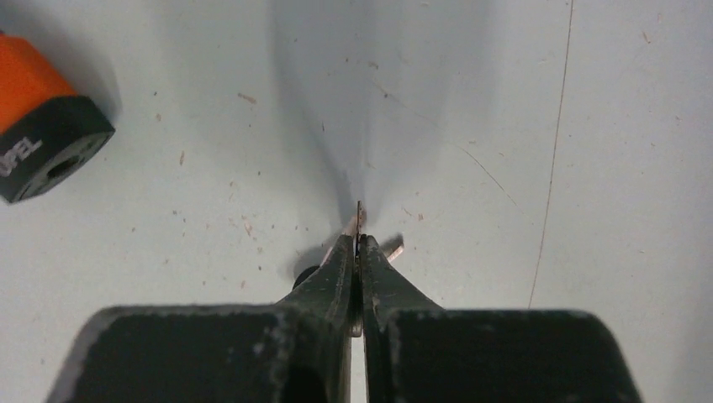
What's the distance between the spot at 122,230 and the spot at 298,264, in m? -> 0.078 m
In this picture, how far from the camera is the thin silver key at pixel 359,220, in m? -> 0.155 m
What's the z-distance of the spot at 249,211 from the camera, in m? -> 0.154 m
What is the depth value of the spot at 232,231, in m? -> 0.157 m
Tell me how far into the scene the spot at 520,164 sits, measured from the camera. [m] -> 0.146 m
Say the depth of the spot at 299,85. [m] -> 0.135 m
how far is it the spot at 232,231 to the thin silver key at pixel 359,220
[m] -> 0.056 m
How far are the spot at 520,164 and the spot at 249,211 from each other, in m? -> 0.114 m
